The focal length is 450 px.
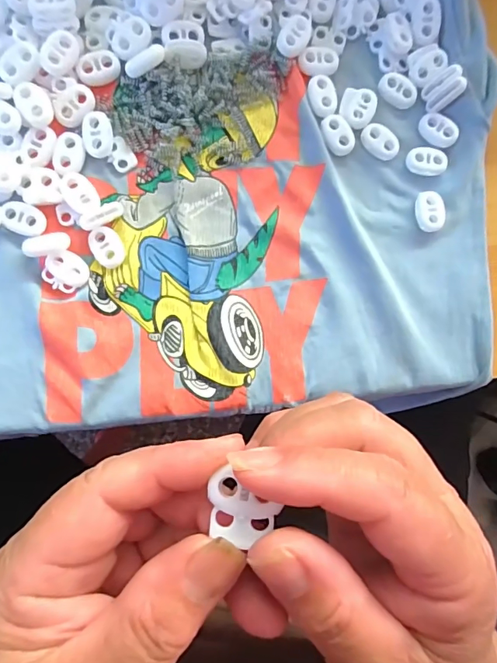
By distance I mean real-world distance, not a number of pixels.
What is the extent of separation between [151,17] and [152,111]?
47 millimetres

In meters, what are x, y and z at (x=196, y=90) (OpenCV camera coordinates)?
(-0.027, -0.126, 0.235)

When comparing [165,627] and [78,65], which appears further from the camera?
[78,65]

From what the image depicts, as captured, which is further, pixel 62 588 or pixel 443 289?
pixel 443 289

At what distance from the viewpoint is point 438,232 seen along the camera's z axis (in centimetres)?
25.2

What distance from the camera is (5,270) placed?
226mm

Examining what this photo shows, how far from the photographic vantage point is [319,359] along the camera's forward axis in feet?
0.790

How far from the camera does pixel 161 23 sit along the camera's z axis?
0.233 m

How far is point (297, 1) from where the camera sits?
24.5cm

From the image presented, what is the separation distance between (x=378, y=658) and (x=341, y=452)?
61mm

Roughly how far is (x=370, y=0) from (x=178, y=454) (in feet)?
0.865

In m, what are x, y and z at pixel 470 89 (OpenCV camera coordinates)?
(0.121, -0.132, 0.245)

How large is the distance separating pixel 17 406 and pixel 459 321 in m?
0.236

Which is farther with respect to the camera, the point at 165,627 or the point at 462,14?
the point at 462,14

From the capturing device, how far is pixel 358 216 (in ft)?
0.804

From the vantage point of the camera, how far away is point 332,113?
24.6cm

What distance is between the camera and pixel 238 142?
243 millimetres

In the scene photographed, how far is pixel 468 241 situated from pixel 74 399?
0.744ft

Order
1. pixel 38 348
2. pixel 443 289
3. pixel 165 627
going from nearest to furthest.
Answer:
pixel 165 627, pixel 38 348, pixel 443 289

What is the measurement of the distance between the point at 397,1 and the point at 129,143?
16.7 cm

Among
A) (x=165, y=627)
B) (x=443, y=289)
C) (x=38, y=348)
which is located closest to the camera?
(x=165, y=627)

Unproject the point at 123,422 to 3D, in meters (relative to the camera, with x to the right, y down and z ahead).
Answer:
(-0.064, 0.047, 0.232)

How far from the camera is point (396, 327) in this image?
0.242 meters
